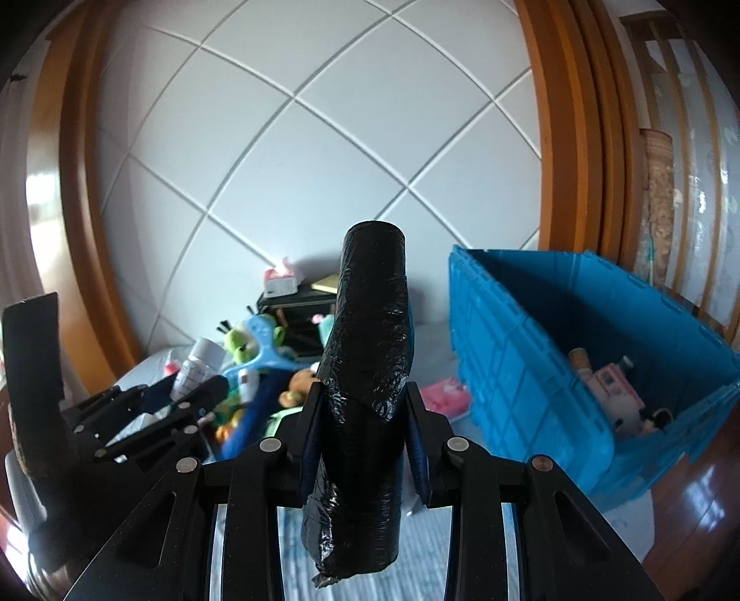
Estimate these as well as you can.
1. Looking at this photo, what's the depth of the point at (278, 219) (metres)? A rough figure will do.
0.76 metres
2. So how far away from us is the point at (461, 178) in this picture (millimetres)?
740 millimetres
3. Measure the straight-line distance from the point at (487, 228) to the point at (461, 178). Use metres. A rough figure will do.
0.18 metres
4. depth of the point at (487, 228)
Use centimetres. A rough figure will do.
81 centimetres
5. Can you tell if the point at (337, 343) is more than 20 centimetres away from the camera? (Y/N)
N
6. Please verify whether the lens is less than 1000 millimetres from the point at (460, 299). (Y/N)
Y
